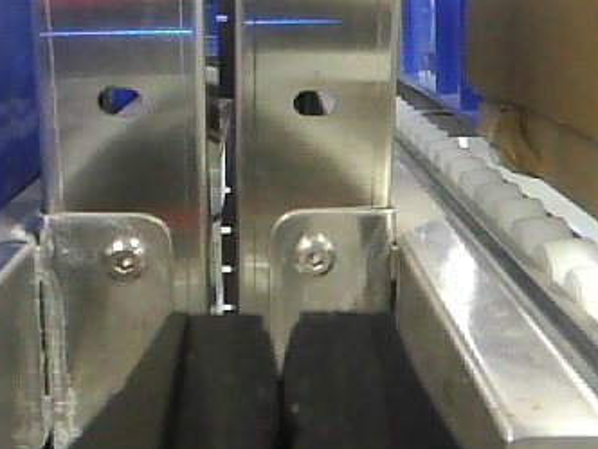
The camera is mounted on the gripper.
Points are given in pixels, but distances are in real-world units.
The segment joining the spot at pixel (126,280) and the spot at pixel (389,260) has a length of 8 cm.
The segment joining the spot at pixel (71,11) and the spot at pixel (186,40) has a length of 3 cm.
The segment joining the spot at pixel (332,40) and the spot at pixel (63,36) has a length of 8 cm.
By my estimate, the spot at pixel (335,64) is 25 cm from the camera.
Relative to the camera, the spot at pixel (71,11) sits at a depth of 24 cm.
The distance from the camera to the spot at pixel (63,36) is 24 cm.
